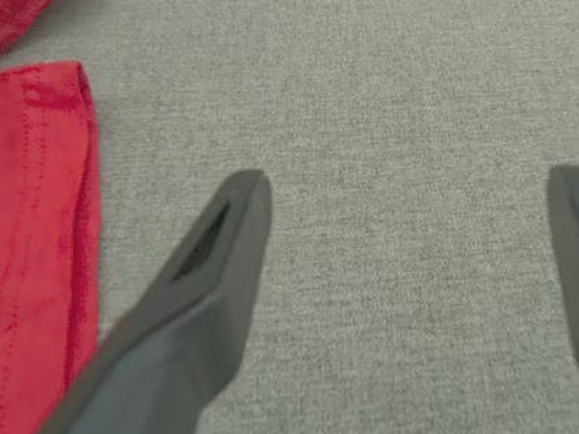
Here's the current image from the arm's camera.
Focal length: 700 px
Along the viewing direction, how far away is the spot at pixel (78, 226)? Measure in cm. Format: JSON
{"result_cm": 20.3}

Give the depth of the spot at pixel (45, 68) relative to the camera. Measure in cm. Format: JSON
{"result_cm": 23.4}

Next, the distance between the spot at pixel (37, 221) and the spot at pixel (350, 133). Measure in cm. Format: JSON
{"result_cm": 9.3}

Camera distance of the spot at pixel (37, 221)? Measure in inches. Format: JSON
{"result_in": 7.9}

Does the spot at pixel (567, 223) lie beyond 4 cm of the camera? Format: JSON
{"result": true}

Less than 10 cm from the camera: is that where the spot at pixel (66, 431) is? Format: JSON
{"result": true}

